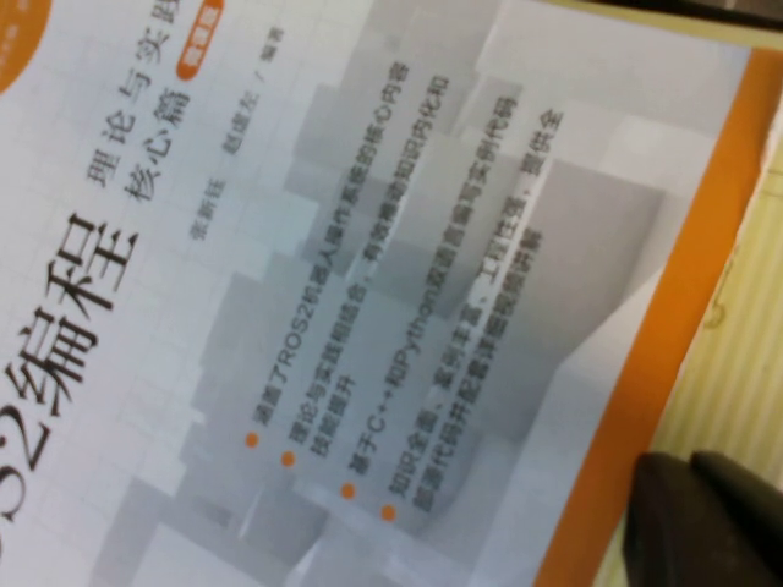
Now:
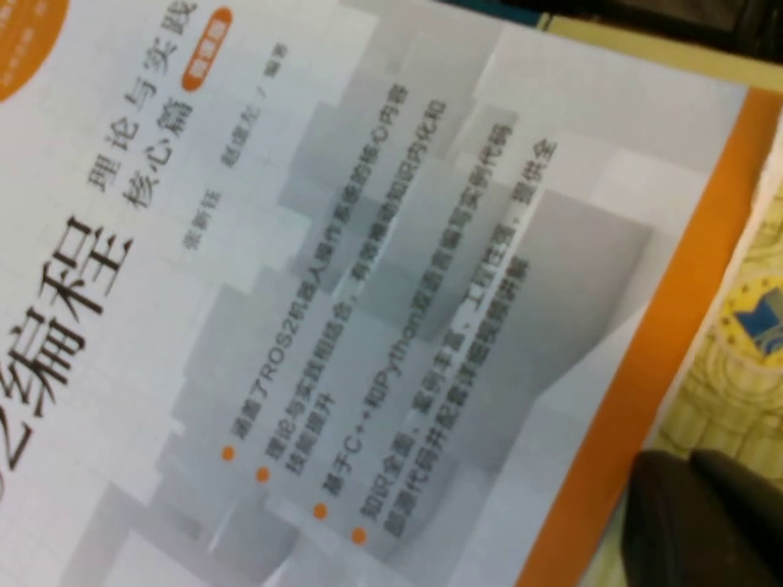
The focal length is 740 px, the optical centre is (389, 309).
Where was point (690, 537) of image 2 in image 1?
on the gripper
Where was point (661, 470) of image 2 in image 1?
on the gripper
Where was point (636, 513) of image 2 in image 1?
on the gripper
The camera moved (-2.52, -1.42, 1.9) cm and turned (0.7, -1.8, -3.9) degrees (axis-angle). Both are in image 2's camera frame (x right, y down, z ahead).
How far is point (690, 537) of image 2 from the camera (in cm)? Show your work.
Same point in image 1: it moves with the camera, so can't triangulate
Estimated depth ≈ 8.9 cm
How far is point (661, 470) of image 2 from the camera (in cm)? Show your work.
Same point in image 1: it moves with the camera, so can't triangulate
Estimated depth ≈ 10.7 cm
